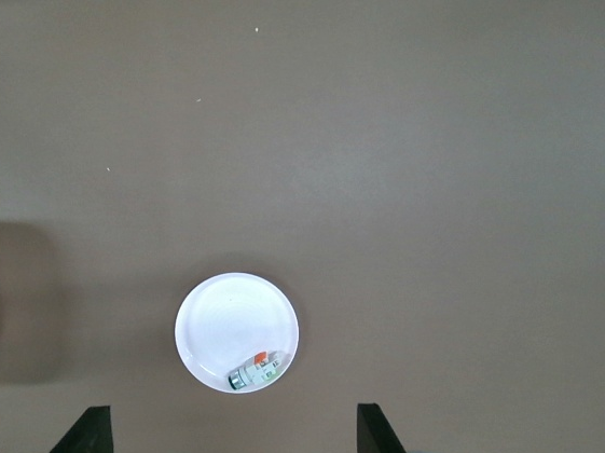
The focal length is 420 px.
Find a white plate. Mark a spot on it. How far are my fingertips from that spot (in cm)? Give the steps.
Where the fingertips would meet: pixel (234, 412), depth ≈ 16.4 cm
White plate: pixel (234, 317), depth ≈ 63.5 cm
Ahead = object depth - fingertip depth = 63.5 - 16.4 = 47.1 cm
Right of the fingertips ≈ -3.1 cm
Down from the fingertips ≈ 2.7 cm
Distance = sqrt(ahead^2 + right^2 + down^2) = sqrt(47.1^2 + (-3.1)^2 + 2.7^2) = 47.3 cm
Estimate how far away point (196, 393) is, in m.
0.653
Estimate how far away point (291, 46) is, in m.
0.596
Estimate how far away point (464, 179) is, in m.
0.610
